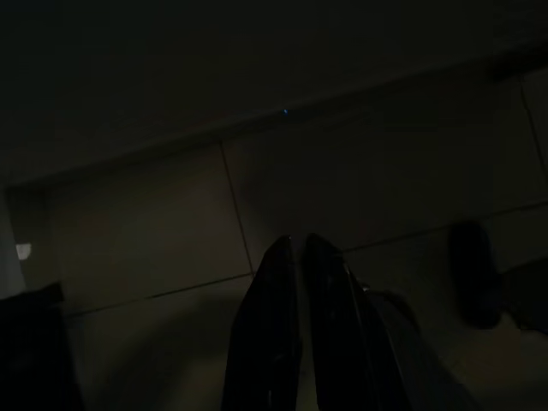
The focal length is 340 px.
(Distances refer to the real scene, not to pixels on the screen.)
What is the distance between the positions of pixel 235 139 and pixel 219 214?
0.15m

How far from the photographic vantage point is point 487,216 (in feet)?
2.03

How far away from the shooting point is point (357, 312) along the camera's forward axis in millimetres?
71

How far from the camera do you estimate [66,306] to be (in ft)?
2.31

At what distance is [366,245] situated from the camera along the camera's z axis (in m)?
0.63

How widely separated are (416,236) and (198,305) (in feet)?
1.43

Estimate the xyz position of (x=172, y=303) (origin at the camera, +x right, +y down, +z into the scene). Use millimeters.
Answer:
(-204, 194, 682)

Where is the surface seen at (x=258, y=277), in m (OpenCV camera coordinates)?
(-0.004, 0.018, 0.086)

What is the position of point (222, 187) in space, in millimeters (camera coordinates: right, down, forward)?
(-102, -36, 663)

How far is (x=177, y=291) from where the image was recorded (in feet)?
2.23

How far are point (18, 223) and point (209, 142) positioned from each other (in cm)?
38.6

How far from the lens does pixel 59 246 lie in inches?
28.13

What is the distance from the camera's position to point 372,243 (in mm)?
628

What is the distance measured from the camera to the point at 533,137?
614mm

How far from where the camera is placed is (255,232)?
25.92 inches

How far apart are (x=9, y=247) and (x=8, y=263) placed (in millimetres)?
29

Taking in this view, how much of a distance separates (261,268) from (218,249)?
592 mm
